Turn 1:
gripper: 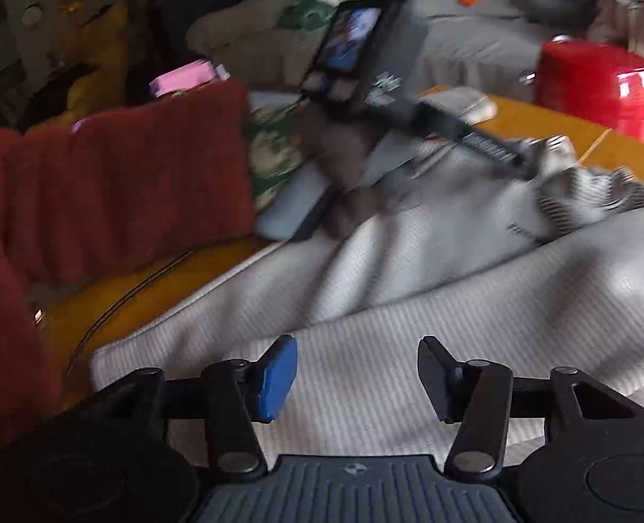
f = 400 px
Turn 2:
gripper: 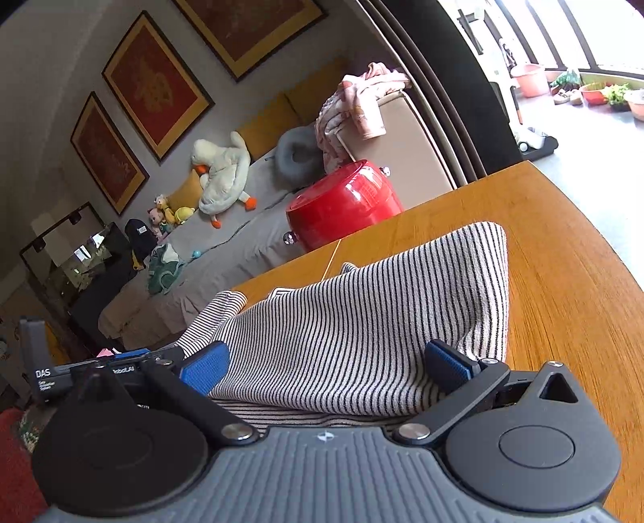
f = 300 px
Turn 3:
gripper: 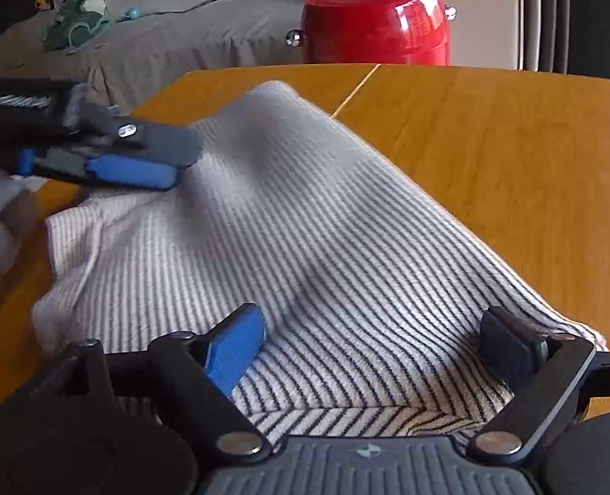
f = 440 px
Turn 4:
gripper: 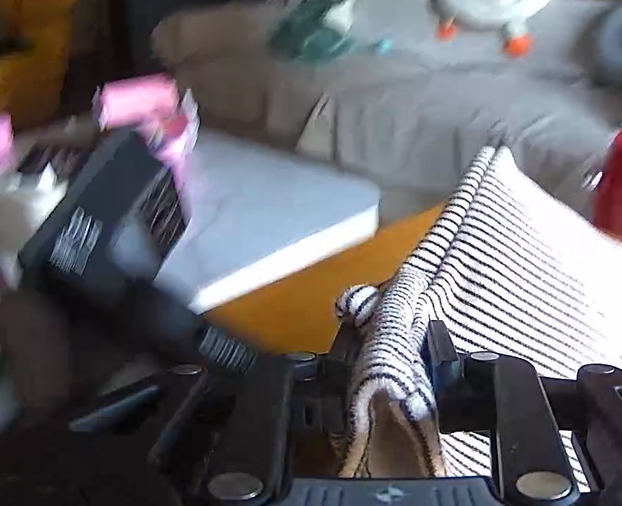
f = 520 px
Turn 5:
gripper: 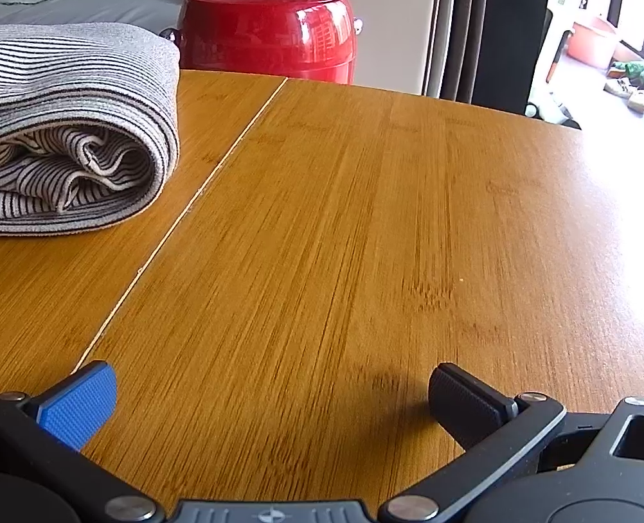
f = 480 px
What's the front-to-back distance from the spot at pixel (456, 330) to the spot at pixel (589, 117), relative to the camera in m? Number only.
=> 1.782
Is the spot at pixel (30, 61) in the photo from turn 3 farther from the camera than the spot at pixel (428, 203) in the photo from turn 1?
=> Yes.
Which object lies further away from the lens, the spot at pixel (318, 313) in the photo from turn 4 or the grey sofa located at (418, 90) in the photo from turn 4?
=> grey sofa located at (418, 90) in the photo from turn 4
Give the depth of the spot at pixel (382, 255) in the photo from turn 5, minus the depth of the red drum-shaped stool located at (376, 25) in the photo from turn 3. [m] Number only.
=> -0.391
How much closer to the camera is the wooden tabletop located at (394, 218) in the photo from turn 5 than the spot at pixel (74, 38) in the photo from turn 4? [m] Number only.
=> 2.224
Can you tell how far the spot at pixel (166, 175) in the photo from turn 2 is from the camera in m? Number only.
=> 2.053
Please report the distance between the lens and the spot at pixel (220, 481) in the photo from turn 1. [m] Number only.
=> 0.056
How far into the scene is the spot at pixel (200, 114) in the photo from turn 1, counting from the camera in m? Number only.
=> 0.248
